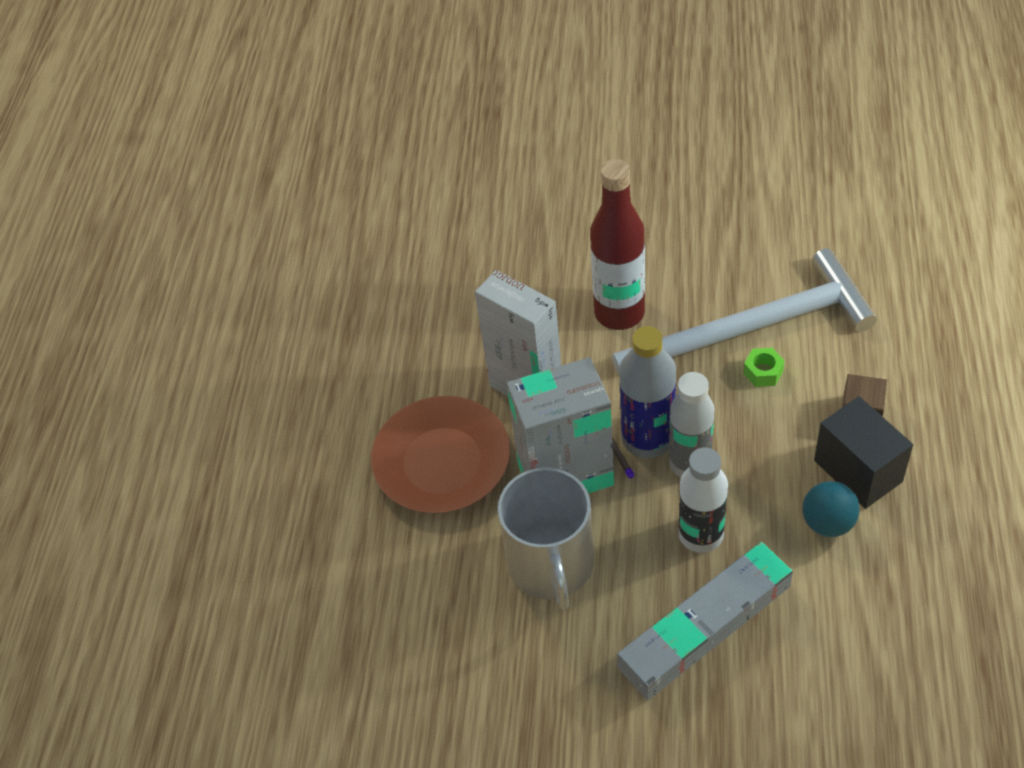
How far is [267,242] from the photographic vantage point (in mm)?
1711

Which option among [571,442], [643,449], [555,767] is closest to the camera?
[555,767]

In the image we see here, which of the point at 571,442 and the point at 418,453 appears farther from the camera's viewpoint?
the point at 418,453

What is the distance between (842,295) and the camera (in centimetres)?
155.6

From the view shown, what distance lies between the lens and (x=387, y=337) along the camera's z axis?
1604 mm

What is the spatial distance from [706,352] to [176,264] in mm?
669

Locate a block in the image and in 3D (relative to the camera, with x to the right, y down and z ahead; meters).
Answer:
(862, 451), at (0.354, 0.068, 1.373)

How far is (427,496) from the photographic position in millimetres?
1459

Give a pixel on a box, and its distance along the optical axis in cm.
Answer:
[704, 620], 131.8 cm

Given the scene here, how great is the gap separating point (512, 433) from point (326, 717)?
0.373 meters

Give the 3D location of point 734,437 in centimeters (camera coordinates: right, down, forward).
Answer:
(24.2, 5.8, 148.1)

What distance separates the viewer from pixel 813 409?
149.4 centimetres

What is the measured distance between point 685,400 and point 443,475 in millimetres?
289

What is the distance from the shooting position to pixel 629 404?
1407 mm

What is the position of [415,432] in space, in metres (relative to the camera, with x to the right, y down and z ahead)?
(-0.107, 0.054, 1.511)

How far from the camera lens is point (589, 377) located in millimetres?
1353

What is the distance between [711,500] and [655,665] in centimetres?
16.7

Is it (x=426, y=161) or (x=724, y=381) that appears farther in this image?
(x=426, y=161)

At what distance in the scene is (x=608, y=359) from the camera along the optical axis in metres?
1.558
